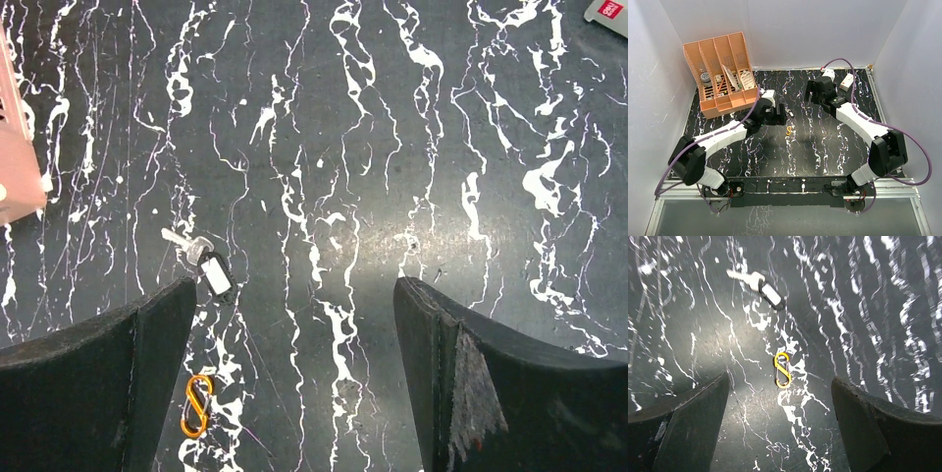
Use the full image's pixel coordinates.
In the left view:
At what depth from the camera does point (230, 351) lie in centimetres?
32.4

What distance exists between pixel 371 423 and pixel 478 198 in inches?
7.63

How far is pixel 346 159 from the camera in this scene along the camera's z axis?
32.0 centimetres

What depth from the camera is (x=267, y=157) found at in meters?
0.33

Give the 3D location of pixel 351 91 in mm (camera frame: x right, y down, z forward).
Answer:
(31, -124, 324)

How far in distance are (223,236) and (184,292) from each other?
8.00 inches

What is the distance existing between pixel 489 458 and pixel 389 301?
22.9 centimetres

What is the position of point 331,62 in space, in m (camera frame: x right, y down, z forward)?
(0.015, -0.151, 0.329)

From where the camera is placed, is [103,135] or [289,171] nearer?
[289,171]

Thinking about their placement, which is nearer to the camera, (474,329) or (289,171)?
(474,329)

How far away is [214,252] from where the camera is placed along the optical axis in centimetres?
33.2

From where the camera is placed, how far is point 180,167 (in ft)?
1.14

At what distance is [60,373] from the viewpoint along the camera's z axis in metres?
0.07

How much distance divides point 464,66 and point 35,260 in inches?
16.71

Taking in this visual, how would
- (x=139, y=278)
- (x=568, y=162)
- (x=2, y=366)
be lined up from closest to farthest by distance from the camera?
1. (x=2, y=366)
2. (x=568, y=162)
3. (x=139, y=278)

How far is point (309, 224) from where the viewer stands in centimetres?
32.1

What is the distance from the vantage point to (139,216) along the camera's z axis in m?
0.35
